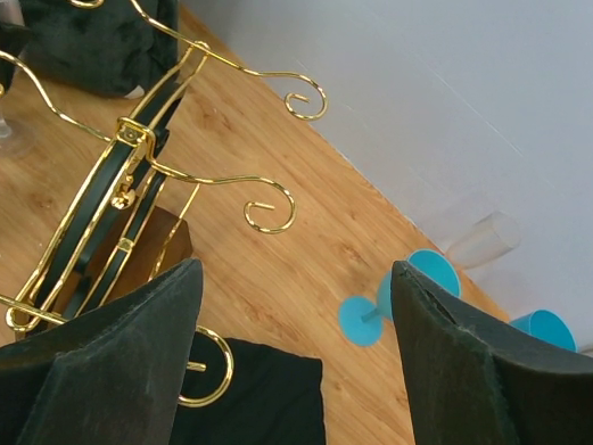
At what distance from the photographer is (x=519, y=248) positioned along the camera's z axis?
69.8 centimetres

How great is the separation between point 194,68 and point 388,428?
50.5 centimetres

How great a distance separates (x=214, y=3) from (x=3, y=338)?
1.991ft

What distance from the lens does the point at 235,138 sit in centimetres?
71.5

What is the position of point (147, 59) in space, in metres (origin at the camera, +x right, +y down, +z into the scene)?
(-0.209, -0.229, 0.622)

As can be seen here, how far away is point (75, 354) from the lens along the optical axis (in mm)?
73

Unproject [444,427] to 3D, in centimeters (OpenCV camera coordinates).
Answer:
(3.0, 4.1, 8.9)

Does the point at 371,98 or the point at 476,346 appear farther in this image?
the point at 371,98

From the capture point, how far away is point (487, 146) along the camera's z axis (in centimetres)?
63.2

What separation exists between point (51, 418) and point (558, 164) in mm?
663

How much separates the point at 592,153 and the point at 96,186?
58.4 centimetres

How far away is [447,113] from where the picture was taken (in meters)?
0.638

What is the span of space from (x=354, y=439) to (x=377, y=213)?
36.5 cm

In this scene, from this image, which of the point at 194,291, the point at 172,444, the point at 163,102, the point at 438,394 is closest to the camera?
the point at 438,394

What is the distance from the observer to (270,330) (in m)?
0.587

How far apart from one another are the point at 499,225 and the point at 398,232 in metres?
0.228

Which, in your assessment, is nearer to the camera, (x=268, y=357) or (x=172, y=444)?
(x=172, y=444)

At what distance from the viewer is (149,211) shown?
52.4 centimetres

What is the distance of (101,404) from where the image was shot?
0.081 metres

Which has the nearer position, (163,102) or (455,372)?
(455,372)

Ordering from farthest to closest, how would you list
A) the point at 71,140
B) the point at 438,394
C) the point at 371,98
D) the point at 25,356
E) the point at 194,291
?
the point at 371,98
the point at 71,140
the point at 194,291
the point at 438,394
the point at 25,356

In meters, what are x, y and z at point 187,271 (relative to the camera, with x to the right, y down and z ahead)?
(-0.032, 0.015, 0.134)

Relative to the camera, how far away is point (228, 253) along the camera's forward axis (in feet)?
2.019
